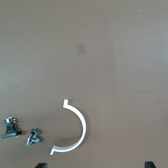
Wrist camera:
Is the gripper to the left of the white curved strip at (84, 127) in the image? No
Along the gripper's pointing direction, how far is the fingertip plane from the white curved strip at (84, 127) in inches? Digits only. 15.3
